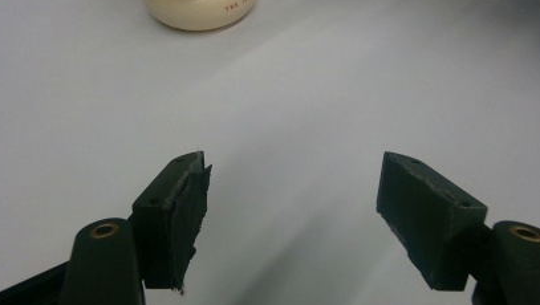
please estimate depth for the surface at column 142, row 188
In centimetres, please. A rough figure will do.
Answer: About 17 centimetres from the camera.
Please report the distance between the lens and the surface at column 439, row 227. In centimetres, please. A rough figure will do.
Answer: I'd say 7 centimetres.
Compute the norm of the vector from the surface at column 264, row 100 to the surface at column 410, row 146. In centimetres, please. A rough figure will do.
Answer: They're about 11 centimetres apart.
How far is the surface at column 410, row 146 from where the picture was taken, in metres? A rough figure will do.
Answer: Maybe 0.19 metres.
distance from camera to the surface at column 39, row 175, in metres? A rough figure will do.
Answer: About 0.18 metres.
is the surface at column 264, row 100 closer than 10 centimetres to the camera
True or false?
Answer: false
